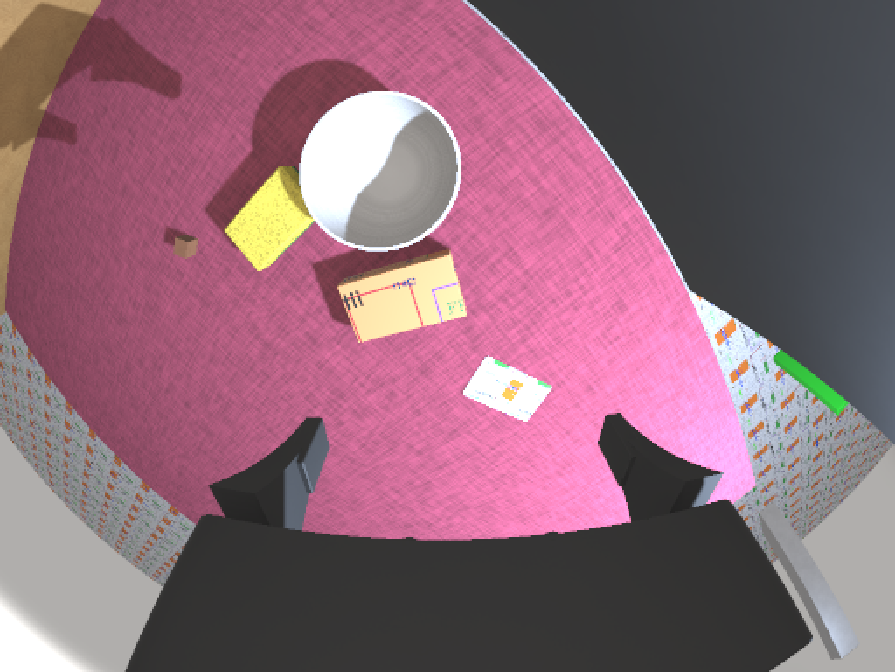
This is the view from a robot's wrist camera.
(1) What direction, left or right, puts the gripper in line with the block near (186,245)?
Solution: left
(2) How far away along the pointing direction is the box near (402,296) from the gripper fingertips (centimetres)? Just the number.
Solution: 20.1
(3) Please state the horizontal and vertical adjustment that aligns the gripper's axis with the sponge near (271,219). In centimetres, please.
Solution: left 16.1, up 6.7
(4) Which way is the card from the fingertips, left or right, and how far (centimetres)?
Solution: right 5.9
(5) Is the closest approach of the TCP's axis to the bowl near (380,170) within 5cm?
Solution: No
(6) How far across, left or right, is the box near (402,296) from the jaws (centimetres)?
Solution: left 4.5
